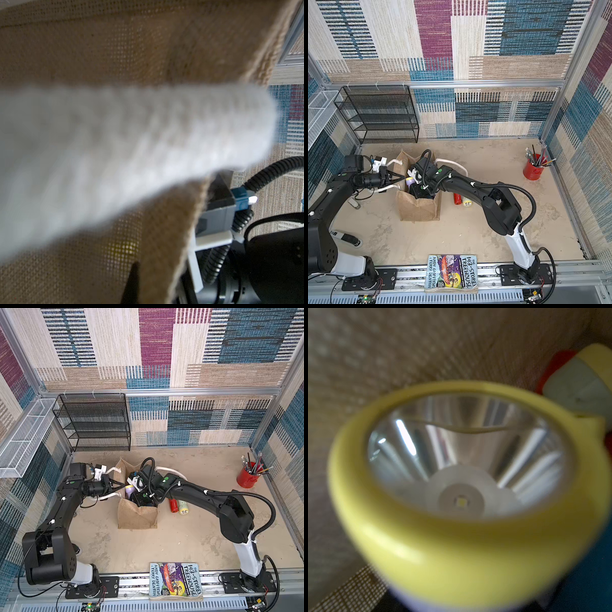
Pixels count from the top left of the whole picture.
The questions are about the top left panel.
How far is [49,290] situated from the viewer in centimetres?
12.5

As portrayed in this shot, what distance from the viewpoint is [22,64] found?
0.437 feet

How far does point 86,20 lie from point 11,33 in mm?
67

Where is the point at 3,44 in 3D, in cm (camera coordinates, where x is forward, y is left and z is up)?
(13.9, 11.3, 7.7)

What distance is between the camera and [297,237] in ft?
0.454

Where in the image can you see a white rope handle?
[61,162]

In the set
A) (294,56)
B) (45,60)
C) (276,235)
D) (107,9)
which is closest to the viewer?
(107,9)

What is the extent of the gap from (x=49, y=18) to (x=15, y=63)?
0.042 meters

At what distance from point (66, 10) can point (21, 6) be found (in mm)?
42

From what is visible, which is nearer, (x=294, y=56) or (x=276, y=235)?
(x=276, y=235)

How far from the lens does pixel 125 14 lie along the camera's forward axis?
0.345 feet

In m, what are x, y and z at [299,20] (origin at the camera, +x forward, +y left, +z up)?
(0.503, -0.399, 0.333)

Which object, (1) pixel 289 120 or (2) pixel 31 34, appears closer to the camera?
(2) pixel 31 34

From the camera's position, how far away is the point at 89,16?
0.373 ft

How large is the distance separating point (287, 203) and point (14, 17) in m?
0.912

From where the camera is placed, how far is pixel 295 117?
0.723m

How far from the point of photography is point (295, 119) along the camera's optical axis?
2.368 feet

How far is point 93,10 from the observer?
0.364 ft
